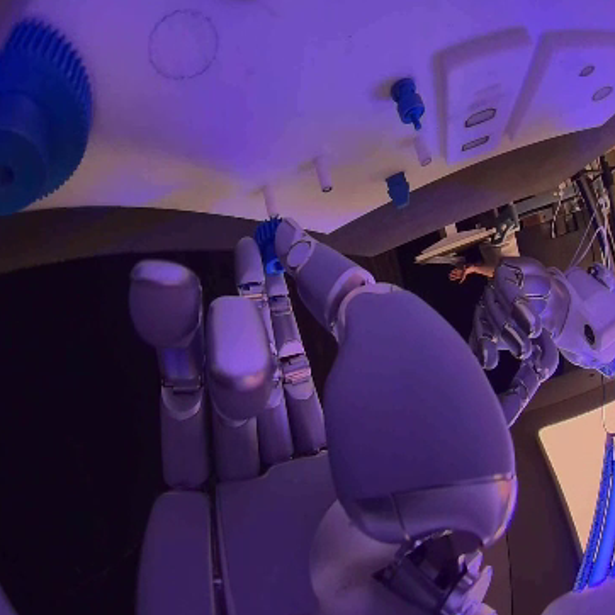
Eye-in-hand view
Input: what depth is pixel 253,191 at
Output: 15.3 cm
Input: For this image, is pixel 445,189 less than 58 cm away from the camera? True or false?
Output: true
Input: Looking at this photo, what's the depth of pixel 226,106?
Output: 8.1 cm
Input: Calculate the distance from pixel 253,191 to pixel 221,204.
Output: 2.5 cm
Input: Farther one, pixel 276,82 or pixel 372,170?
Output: pixel 372,170
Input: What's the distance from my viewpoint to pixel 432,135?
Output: 13.5 cm
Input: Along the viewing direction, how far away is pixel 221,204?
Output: 15.5 cm
